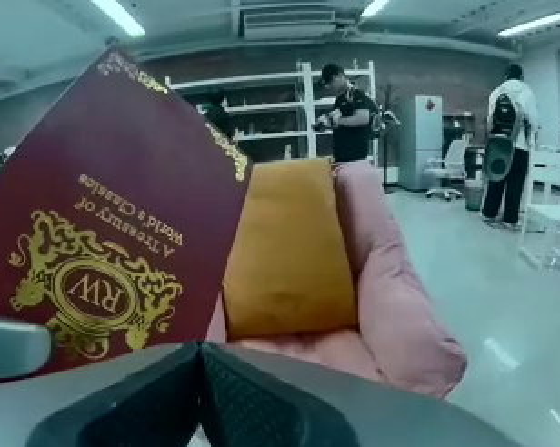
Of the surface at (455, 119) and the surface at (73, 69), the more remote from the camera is the surface at (455, 119).
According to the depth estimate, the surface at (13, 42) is 2.16 metres from the camera.
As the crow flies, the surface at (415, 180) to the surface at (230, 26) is 3.59 metres.
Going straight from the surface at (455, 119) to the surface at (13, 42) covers 6.90 metres.
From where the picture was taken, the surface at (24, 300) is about 0.10 metres away.
